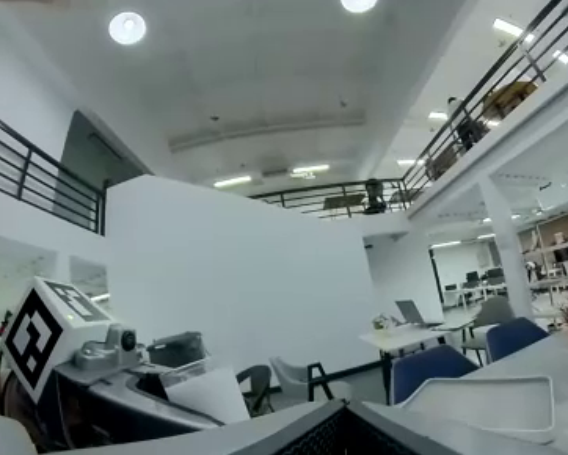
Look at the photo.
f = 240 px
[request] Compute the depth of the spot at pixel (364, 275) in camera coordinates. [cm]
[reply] 332.7 centimetres
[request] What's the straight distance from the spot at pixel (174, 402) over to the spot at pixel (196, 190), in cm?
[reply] 375.8 centimetres
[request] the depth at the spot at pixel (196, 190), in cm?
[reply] 362.7 centimetres
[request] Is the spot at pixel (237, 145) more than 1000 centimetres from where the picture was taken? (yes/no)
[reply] no
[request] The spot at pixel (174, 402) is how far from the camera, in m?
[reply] 0.132 metres
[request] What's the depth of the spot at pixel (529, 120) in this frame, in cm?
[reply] 178.1 centimetres
